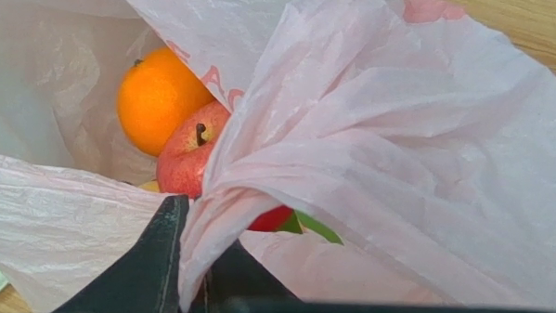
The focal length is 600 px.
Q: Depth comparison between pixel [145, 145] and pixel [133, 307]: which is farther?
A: pixel [145, 145]
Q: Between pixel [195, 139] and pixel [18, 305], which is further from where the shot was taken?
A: pixel [18, 305]
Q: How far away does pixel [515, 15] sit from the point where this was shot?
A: approximately 17.9 in
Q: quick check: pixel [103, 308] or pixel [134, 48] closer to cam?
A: pixel [103, 308]
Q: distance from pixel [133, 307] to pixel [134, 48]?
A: approximately 13.1 in
